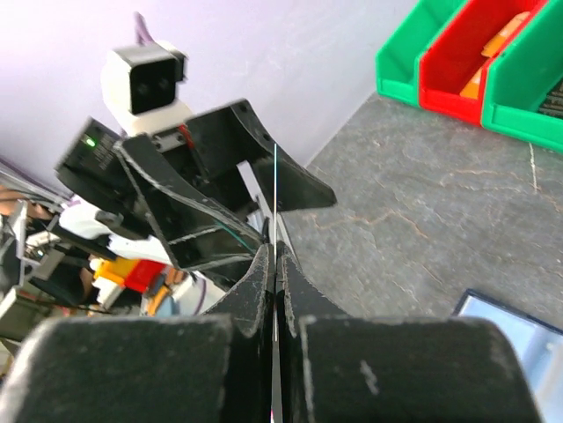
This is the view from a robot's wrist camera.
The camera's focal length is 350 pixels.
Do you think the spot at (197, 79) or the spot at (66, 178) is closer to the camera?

the spot at (66, 178)

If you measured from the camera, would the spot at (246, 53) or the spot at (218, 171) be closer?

the spot at (218, 171)

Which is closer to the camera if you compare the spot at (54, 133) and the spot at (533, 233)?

the spot at (533, 233)

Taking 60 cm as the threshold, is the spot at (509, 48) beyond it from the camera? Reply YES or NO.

NO

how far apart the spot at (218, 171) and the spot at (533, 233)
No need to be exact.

approx. 30 cm

